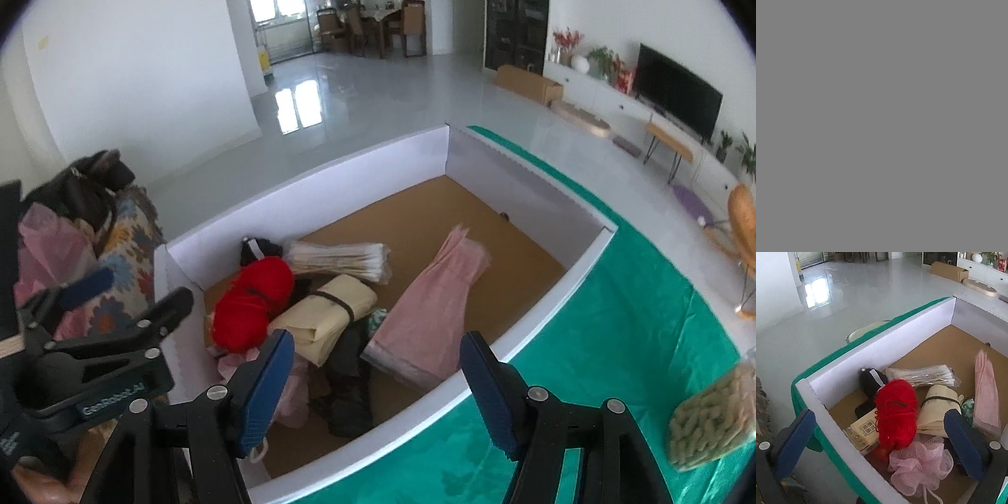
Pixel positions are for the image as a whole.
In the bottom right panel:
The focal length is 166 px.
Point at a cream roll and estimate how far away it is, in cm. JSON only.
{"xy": [938, 408], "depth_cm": 25.6}
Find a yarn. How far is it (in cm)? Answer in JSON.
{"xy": [896, 414], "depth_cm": 22.9}
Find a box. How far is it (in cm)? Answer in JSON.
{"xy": [876, 351], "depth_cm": 33.3}
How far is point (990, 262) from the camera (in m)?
1.869
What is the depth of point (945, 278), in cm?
240.3
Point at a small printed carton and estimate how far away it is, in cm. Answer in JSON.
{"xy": [864, 431], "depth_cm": 25.7}
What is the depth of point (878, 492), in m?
0.127
